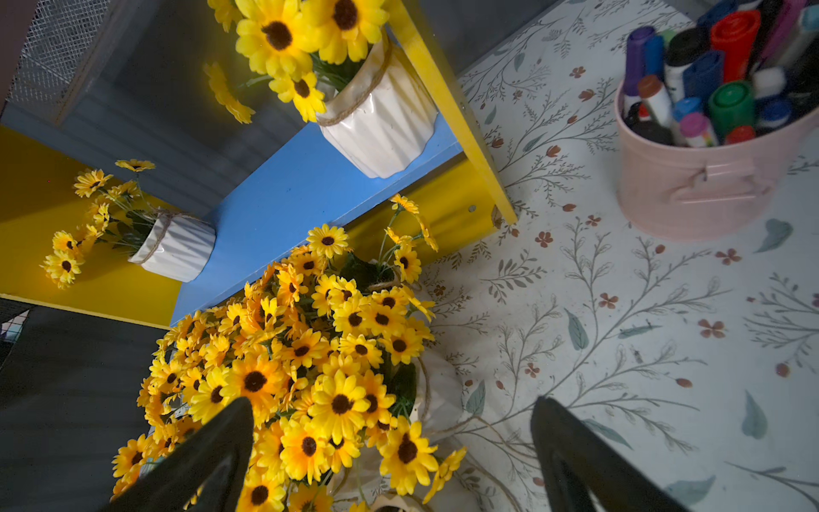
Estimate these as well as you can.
Query: Using the camera's axis convention (x forward, y right, z down), give the vector in cm that goes from the gripper's fingertips to the twine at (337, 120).
Result: (12.3, -4.6, -14.4)
